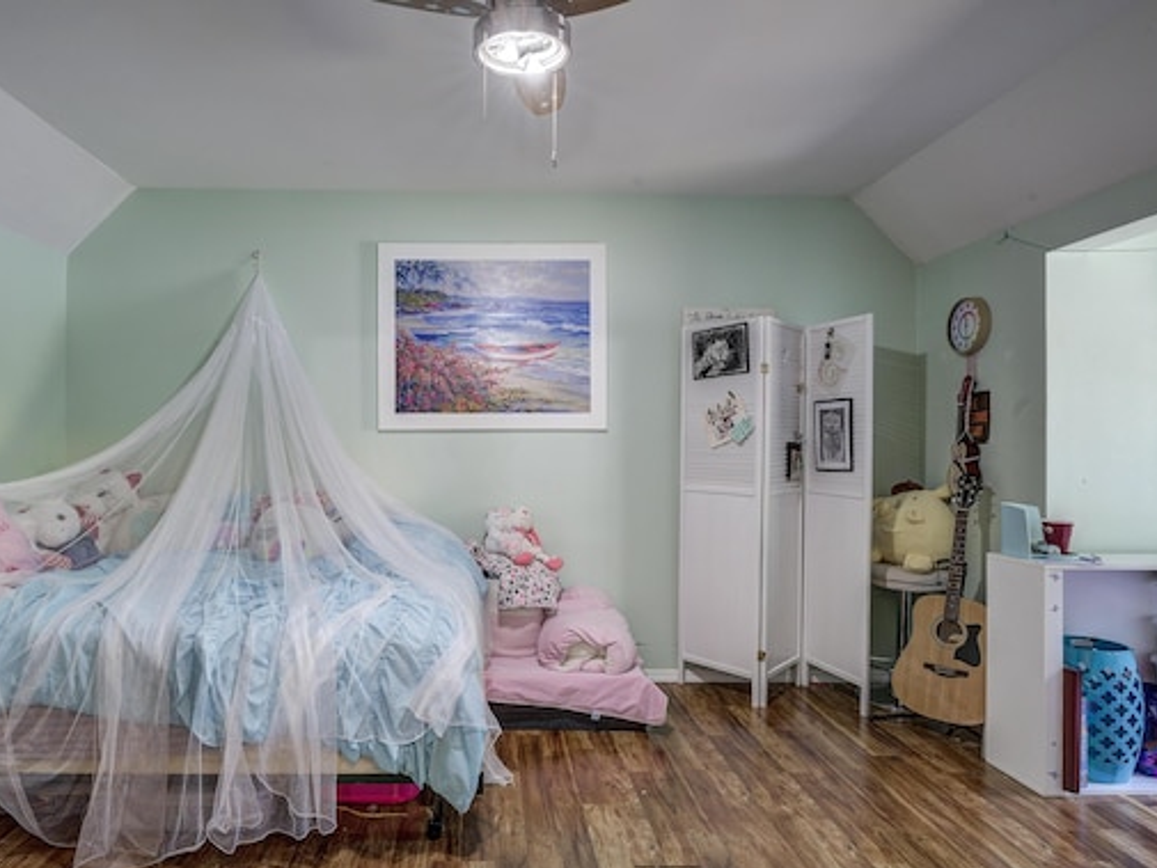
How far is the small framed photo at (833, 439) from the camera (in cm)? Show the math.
Opposite edges: (832, 398), (834, 472)
Physical span ~ 38.7 cm
Span in the image = sqrt((834 - 832)**2 + (472 - 398)**2) = 74 px
Focal length ~ 760 px
Depth = focal length * physical span / span in the image = 760 * 38.7 / 74 = 397.5 cm
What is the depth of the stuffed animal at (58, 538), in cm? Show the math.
Opposite edges: (17, 521), (98, 521)
Physical span ~ 32.8 cm
Span in the image = 98 - 17 = 81 px
Depth = focal length * physical span / span in the image = 760 * 32.8 / 81 = 307.8 cm
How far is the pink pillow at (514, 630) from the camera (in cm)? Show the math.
Opposite edges: (492, 632), (540, 632)
Physical span ~ 25.1 cm
Span in the image = 540 - 492 = 48 px
Depth = focal length * physical span / span in the image = 760 * 25.1 / 48 = 397.4 cm
